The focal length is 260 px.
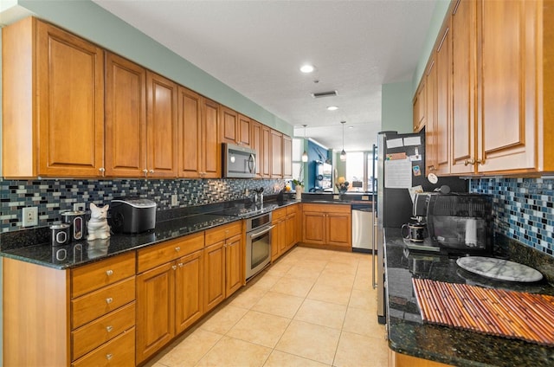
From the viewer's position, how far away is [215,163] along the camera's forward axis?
10.1 ft

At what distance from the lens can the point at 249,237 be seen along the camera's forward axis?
3.12 metres

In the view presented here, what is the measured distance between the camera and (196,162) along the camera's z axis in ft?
9.11

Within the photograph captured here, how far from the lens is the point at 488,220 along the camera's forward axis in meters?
1.49

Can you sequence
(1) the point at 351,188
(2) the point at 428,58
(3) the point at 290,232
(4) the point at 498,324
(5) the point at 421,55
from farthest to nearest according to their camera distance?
1. (1) the point at 351,188
2. (3) the point at 290,232
3. (5) the point at 421,55
4. (2) the point at 428,58
5. (4) the point at 498,324

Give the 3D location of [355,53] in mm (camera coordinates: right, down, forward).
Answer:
(775, -1290, 2547)

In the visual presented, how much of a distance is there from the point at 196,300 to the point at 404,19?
291cm

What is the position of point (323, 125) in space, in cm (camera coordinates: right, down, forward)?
(109, -136, 607)

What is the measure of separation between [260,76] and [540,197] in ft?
9.05

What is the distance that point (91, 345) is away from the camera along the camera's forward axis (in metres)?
1.45

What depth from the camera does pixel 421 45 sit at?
2.39m

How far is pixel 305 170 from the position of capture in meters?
8.25

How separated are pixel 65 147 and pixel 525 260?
2680 millimetres

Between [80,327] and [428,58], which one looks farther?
[428,58]

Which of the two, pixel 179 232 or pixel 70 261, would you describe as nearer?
pixel 70 261

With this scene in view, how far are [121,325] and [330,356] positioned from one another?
1.50 meters

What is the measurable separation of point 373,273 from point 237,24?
292 centimetres

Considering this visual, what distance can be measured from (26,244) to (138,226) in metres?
0.65

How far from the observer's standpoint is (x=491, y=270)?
1202mm

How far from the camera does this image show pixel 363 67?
113 inches

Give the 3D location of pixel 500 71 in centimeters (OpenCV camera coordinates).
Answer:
(70, -35, 80)

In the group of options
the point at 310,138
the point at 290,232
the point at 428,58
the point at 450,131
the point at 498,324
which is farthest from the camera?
the point at 310,138

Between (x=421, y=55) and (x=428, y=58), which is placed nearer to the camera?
(x=428, y=58)
